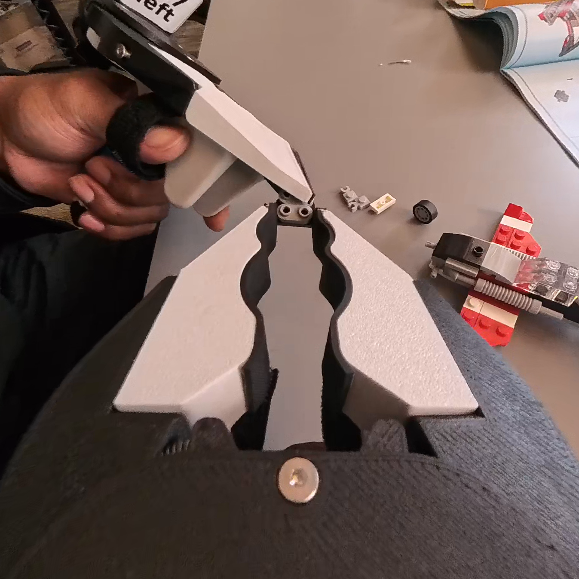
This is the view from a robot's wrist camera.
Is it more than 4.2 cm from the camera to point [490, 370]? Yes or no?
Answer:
yes
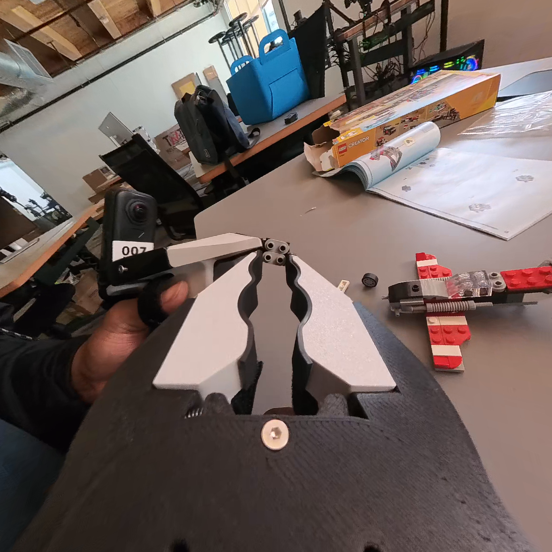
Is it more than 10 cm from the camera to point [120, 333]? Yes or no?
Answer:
yes
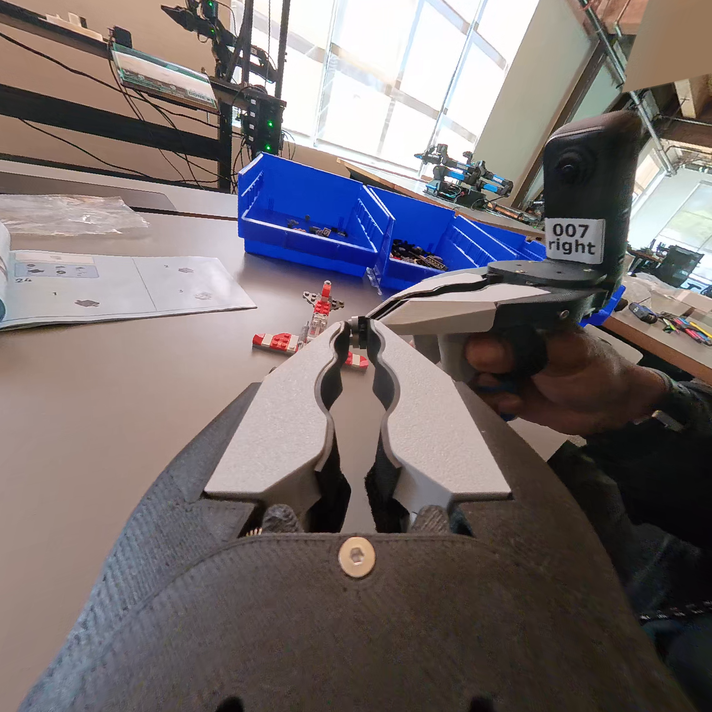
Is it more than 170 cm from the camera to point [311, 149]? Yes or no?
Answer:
yes
